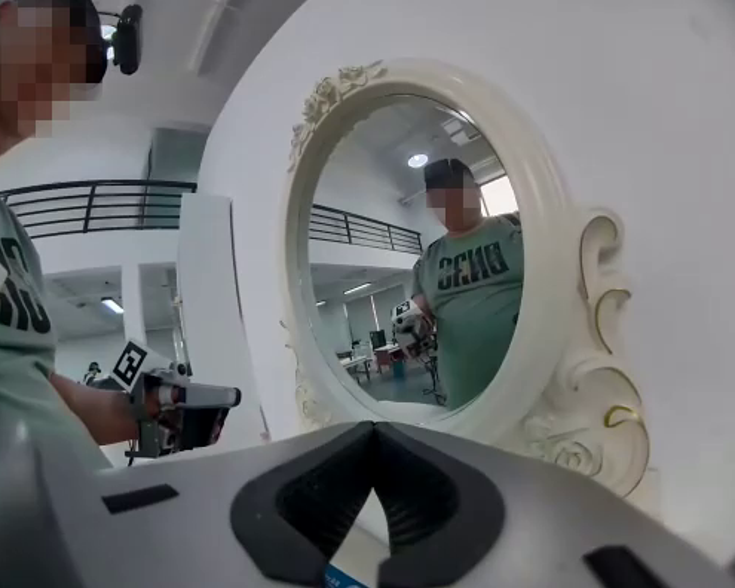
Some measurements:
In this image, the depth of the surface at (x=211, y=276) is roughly 939 millimeters.
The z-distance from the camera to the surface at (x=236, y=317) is 978 millimeters.
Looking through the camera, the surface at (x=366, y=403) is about 403 millimeters away.
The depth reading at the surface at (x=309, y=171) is 481 millimeters.
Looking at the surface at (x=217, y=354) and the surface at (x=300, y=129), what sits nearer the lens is the surface at (x=300, y=129).
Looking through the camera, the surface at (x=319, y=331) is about 510 millimeters away.
